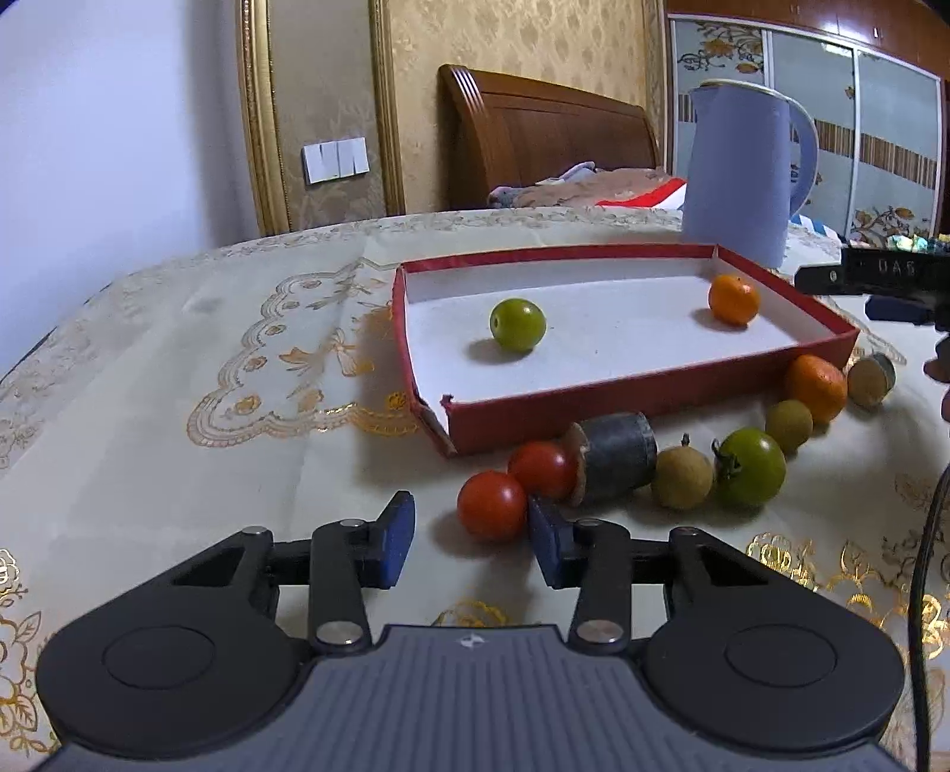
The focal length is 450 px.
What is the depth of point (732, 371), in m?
0.21
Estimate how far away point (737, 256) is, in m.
0.36
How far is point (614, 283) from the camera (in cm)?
36.9
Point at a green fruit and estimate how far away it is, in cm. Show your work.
Location: (516, 322)
Edges: (493, 308), (540, 340)
Apparent size = √((540 - 493)² + (340 - 308)²) = 57 px
Real size ≈ 3.4 cm
Depth = focal length · real size / apparent size = 450 · 3.4 / 57 = 26.8 cm
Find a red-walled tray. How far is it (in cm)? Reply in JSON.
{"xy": [635, 339], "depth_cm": 28.9}
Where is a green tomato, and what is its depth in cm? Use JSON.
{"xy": [750, 459], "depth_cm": 15.5}
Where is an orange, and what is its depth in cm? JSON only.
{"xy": [813, 382], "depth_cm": 19.6}
